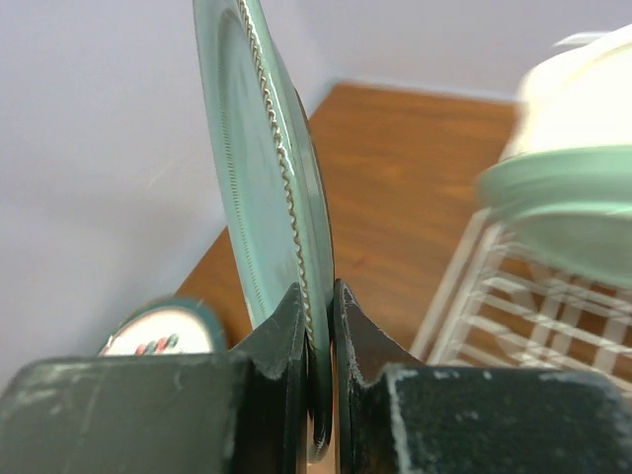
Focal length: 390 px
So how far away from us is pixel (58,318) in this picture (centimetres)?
48.9 centimetres
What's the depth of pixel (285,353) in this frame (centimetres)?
8.1 centimetres
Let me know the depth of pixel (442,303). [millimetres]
415 millimetres
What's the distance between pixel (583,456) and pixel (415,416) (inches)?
0.5 inches
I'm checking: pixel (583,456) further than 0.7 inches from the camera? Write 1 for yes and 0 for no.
1
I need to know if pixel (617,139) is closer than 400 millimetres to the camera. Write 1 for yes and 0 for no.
1
